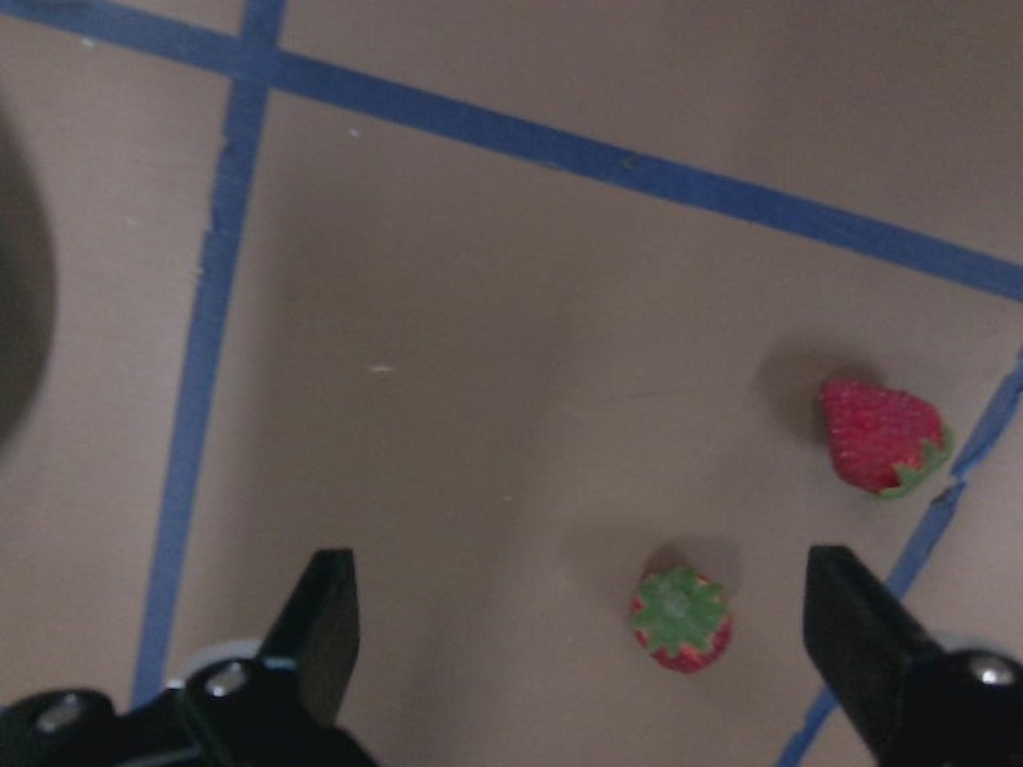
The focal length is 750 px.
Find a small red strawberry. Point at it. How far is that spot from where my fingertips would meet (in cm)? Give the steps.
Where the fingertips would meet: pixel (578, 562), depth: about 15.9 cm
Small red strawberry: pixel (889, 438), depth: about 20.5 cm
Ahead = object depth - fingertip depth = 20.5 - 15.9 = 4.6 cm
Right of the fingertips: about 8.9 cm
Down from the fingertips: about -2.3 cm
Total distance = sqrt(ahead^2 + right^2 + down^2) = sqrt(4.6^2 + 8.9^2 + (-2.3)^2) = 10.3 cm
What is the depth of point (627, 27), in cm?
18.9
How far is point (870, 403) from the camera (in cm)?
21.2
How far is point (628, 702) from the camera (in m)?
0.27
